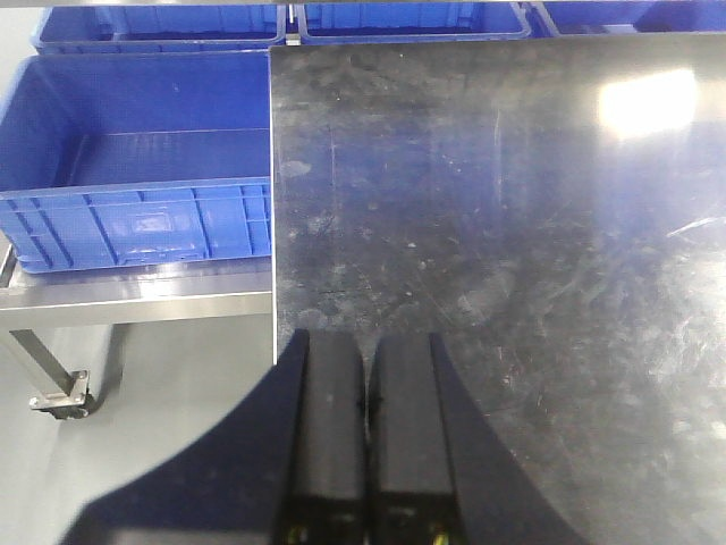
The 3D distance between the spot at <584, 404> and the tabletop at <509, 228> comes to 12.7 cm.
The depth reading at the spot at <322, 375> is 10.1 cm.
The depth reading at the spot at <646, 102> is 47.8 cm.
